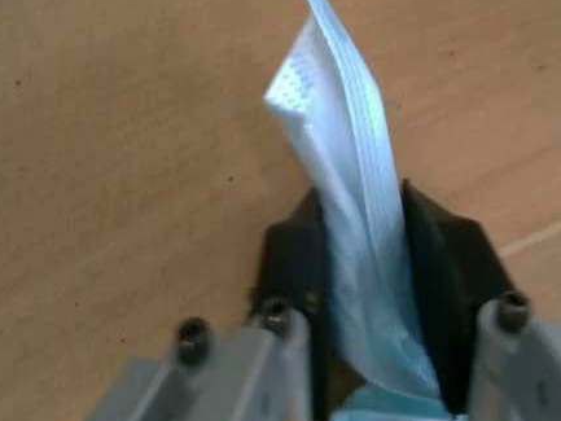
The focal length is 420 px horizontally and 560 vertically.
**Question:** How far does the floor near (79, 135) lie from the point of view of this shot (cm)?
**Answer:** Looks like 15 centimeters.

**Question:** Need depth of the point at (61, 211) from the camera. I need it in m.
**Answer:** The point at (61, 211) sits about 0.14 meters away.

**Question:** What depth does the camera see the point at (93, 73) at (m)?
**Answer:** 0.16 meters or so.

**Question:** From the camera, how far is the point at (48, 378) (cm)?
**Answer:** 12 centimeters.

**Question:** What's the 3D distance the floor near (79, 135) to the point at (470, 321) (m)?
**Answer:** Close to 0.14 meters.

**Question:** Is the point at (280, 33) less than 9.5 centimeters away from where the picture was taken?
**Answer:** no

